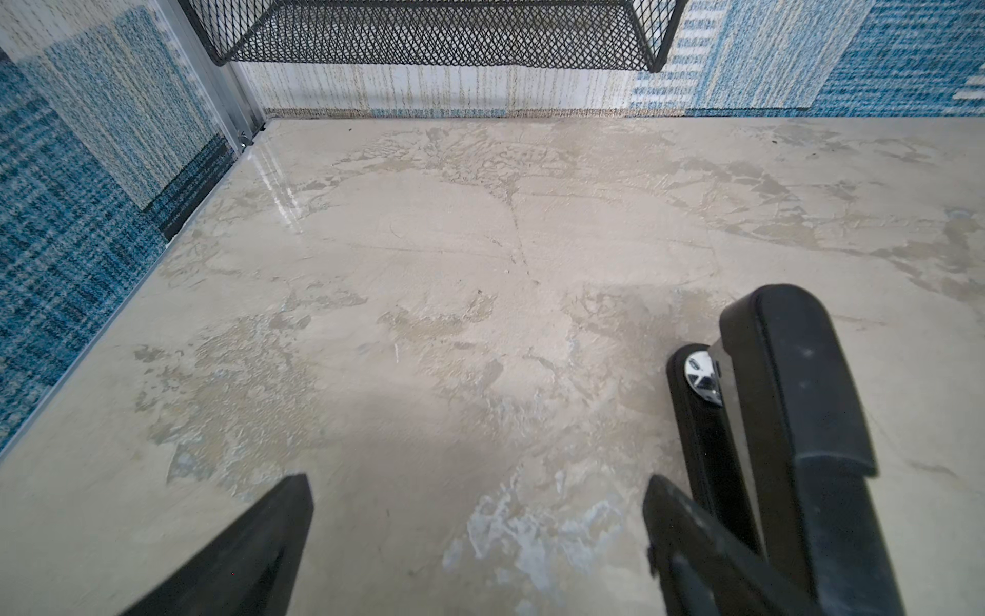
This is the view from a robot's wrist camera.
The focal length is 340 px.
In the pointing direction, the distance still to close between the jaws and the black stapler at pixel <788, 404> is 2.4 centimeters.
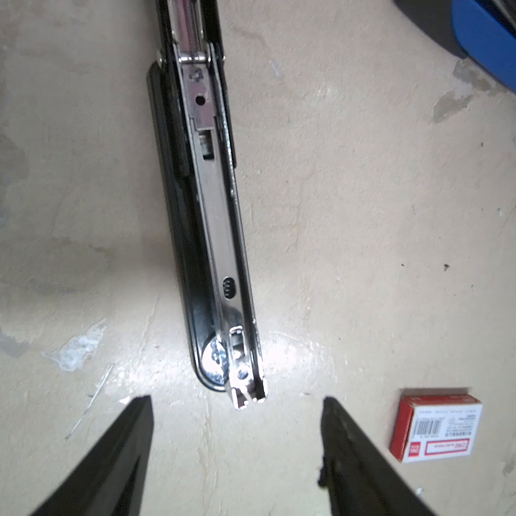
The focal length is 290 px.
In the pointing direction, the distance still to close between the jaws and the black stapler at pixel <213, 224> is 5.1 centimeters.
